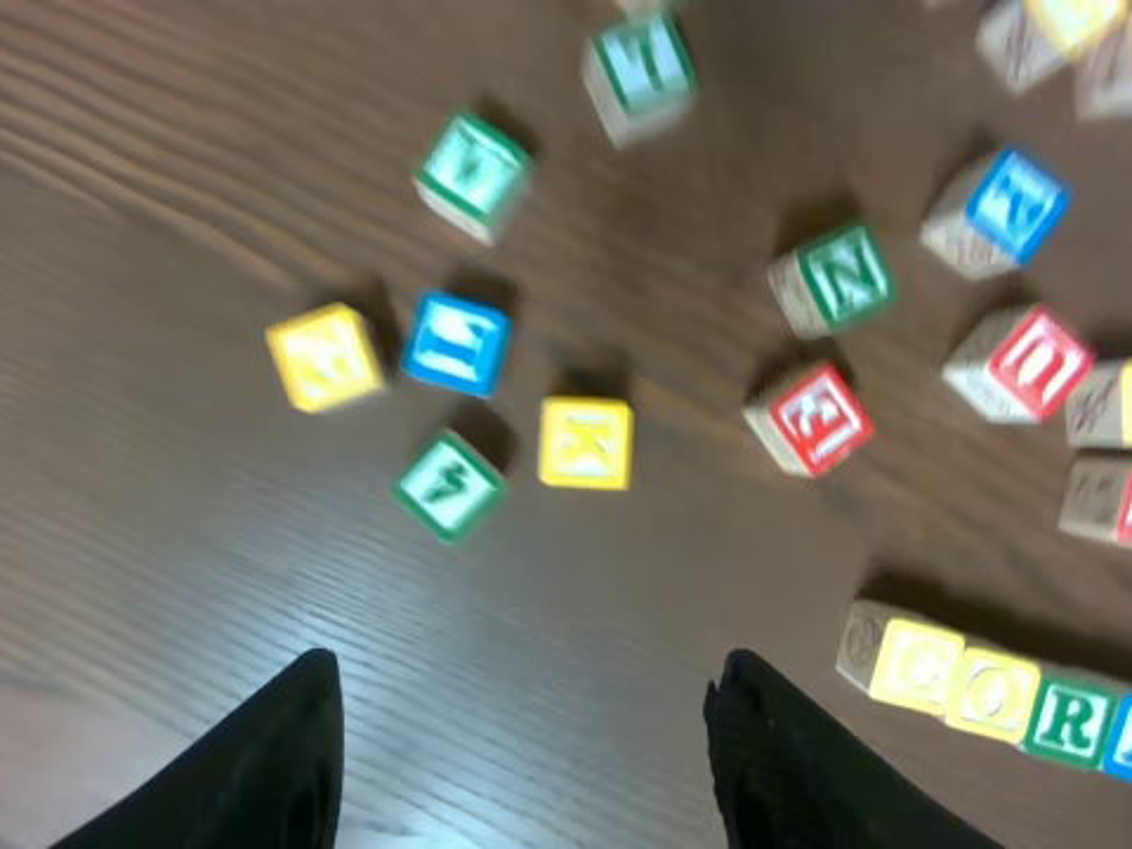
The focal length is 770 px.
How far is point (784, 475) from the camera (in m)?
0.30
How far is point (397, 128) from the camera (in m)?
0.30
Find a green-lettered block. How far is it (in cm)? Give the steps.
Pixel: (453, 482)
Opposite edges: (417, 458), (482, 516)
Apparent size = sqrt((482 - 417)^2 + (516 - 458)^2) = 87 px
Actual size ≈ 3.1 cm
Depth = focal length * actual size / apparent size = 770 * 3.1 / 87 = 27.4 cm
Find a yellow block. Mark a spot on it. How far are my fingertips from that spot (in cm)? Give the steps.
Where the fingertips would meet: at (512, 696), depth ≈ 9.5 cm
Yellow block: at (321, 343), depth ≈ 26.8 cm
Ahead = object depth - fingertip depth = 26.8 - 9.5 = 17.3 cm
Right of the fingertips ≈ -6.8 cm
Down from the fingertips ≈ -6.2 cm
Straight-line distance = sqrt(ahead^2 + right^2 + down^2) = sqrt(17.3^2 + (-6.8)^2 + (-6.2)^2) = 19.6 cm
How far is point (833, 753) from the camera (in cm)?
6.8
